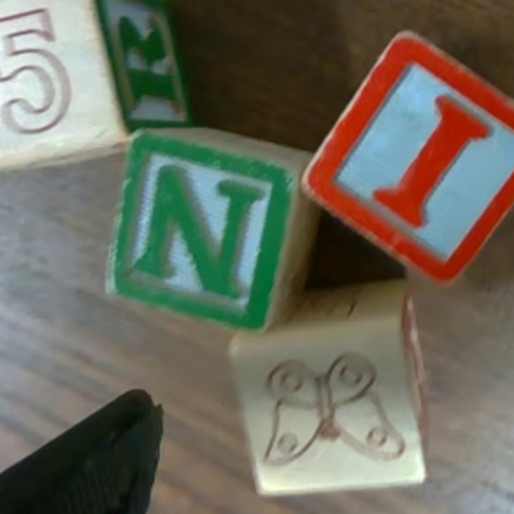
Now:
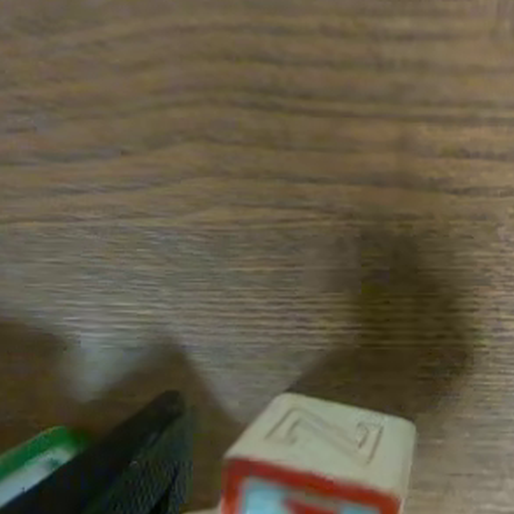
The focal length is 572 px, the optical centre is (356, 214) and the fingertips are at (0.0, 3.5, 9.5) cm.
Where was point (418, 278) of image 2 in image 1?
out of view
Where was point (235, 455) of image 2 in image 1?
[405, 39]
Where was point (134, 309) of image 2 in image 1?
out of view
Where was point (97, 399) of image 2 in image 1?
out of view
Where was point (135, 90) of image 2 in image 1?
out of view
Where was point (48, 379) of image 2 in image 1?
out of view
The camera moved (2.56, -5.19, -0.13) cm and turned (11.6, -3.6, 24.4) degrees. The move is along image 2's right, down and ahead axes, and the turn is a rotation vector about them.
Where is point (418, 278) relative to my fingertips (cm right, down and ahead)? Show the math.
Match in image 1: out of view, so can't triangulate
Estimated depth ≈ 11.9 cm
Right of the camera = (x - centre x) × depth / focal length = (418 - 356) × 11.9 / 572 = 1.3 cm
Down from the camera = (y - centre y) × depth / focal length = (278 - 214) × 11.9 / 572 = 1.3 cm
Offset = (right, down, depth) - fingertips = (1.3, 1.3, 11.9) - (0.0, 3.5, 9.5) = (1.3, -2.2, 2.4) cm
Between the fingers? no
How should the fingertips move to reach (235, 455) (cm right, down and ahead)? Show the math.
Match in image 1: (405, 39)
Lens distortion: small
Without the rotation = (405, 39) rotated by (-11.6, 3.6, -24.4) degrees = (387, 144)
Parallax in y = 144 - 455 = -311 px
Pixels from centre = 144 - 214 = -70 px
Depth = (focal length × move down - pixels from centre × move ahead) / parallax = (572 × (-5.19) - (-70) × (-0.13)) / (-311) = (-2968.68 - 9.1) / (-311) = -2977.78 / (-311) = 9.6 cm
Right of the camera = (x - centre x) × depth / focal length = (235 - 356) × 9.6 / 572 = -2.0 cm
Down from the camera = (y - centre y) × depth / focal length = (455 - 214) × 9.6 / 572 = 4.0 cm
Offset = (right, down, depth) - fingertips = (-2.0, 4.0, 9.6) - (0.0, 3.5, 9.5) = (-2.0, 0.5, 0.1) cm
Between the fingers? maybe
